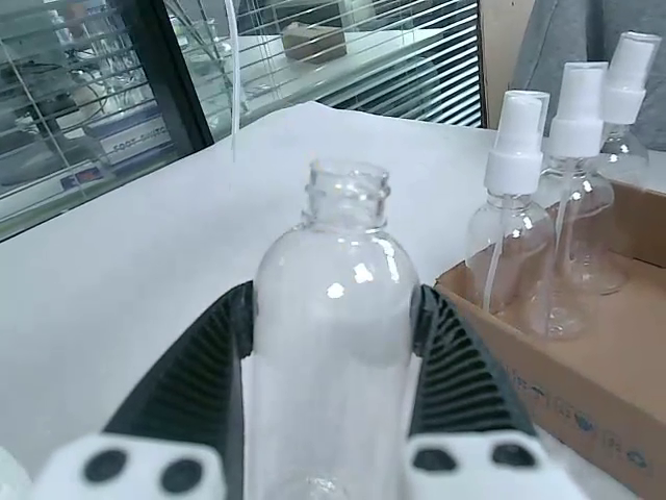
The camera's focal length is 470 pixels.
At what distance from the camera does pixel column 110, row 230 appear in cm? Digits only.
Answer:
58.5
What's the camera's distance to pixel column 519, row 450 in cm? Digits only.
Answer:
7.8
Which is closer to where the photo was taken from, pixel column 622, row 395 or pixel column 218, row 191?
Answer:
pixel column 622, row 395
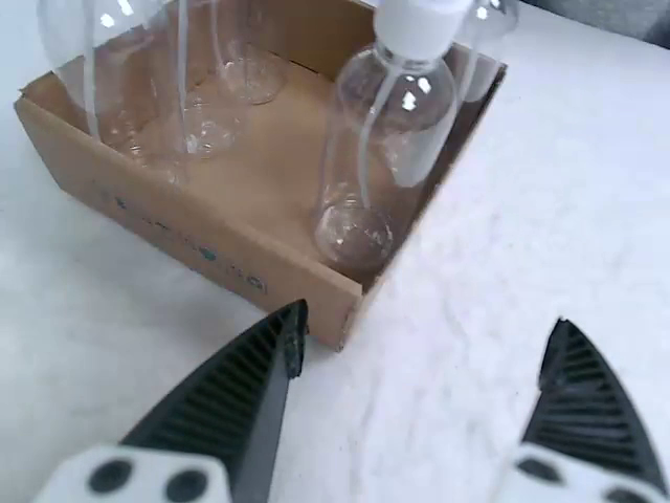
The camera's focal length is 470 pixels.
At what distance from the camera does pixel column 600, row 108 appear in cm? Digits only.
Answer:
33.4
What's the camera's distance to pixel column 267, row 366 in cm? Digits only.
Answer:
10.7
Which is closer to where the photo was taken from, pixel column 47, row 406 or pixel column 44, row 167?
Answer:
pixel column 47, row 406
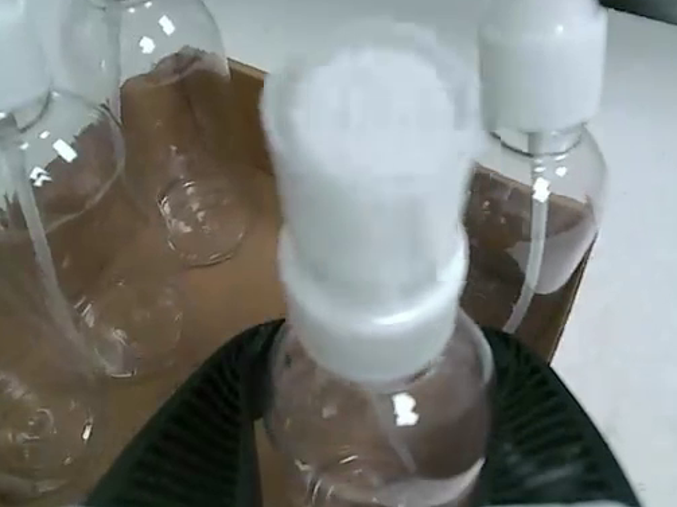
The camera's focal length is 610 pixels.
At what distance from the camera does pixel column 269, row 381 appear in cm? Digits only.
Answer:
11.6
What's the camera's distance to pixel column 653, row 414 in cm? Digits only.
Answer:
20.0
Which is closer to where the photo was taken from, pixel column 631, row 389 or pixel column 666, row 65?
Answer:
pixel column 631, row 389
